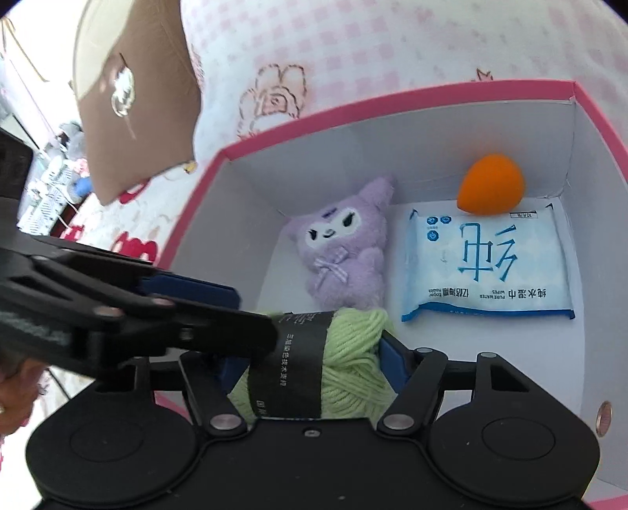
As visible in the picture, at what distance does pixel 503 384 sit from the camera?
0.225 feet

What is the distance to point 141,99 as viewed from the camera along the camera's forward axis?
398mm

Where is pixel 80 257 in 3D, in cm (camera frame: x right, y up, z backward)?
(-12.2, 0.6, -11.7)

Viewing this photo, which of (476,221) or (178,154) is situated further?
(178,154)

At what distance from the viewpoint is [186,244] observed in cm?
21.0

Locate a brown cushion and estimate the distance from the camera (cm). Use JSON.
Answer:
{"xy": [133, 90], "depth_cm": 38.2}

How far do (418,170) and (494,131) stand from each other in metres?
0.067

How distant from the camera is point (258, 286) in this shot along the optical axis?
0.897ft

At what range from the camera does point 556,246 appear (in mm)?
143

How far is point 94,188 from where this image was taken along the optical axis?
0.691 meters

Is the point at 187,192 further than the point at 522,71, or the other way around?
the point at 187,192

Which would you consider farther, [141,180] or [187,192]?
[141,180]

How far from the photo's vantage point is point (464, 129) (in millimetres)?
154

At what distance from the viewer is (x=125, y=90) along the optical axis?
0.393 meters

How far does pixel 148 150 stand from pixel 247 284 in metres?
0.462

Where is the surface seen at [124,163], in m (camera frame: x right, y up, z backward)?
(-0.462, 0.260, -0.571)

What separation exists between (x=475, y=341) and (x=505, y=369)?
0.333ft

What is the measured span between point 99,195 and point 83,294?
89.2 cm
